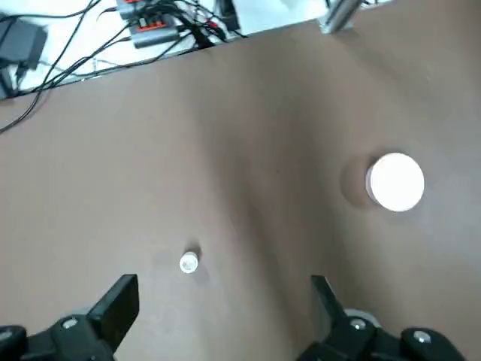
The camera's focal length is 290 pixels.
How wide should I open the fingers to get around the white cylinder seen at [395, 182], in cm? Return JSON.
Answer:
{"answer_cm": 12.2}
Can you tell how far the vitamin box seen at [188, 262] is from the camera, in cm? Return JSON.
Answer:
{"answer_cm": 54.9}
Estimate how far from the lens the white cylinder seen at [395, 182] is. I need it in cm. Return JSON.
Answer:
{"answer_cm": 60.4}
